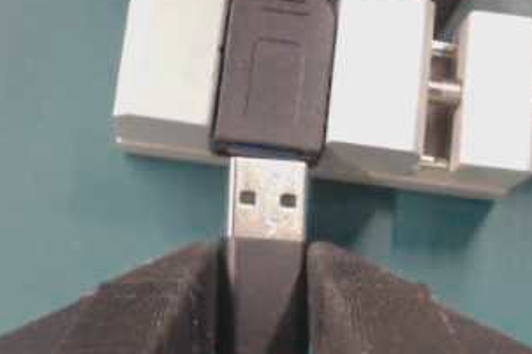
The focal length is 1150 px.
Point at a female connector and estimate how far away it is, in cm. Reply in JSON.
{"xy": [273, 71], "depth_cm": 16.4}
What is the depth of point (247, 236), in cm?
17.2
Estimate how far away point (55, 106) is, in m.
0.186
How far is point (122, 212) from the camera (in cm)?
18.4
